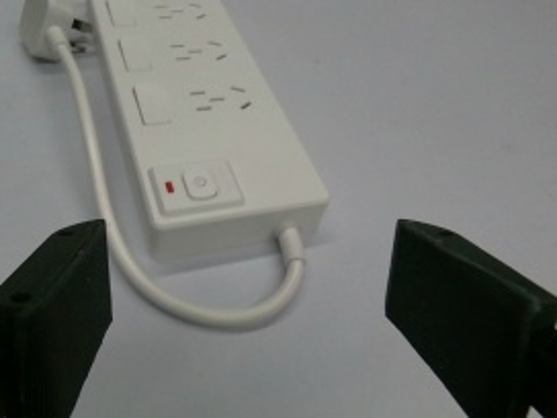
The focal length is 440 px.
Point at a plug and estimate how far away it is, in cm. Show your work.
Location: (78, 27)
Edges: (21, 30), (91, 30)
Size in pixels = 91 − 21 = 70 px
Physical size ≈ 4.1 cm
Distance from the camera = focal length × physical size / size in pixels = 440 × 4.1 / 70 = 25.8 cm
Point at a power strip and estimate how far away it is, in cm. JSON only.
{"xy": [228, 179], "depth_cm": 20.5}
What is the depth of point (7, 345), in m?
0.07
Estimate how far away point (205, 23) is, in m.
0.28
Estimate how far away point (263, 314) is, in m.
0.19
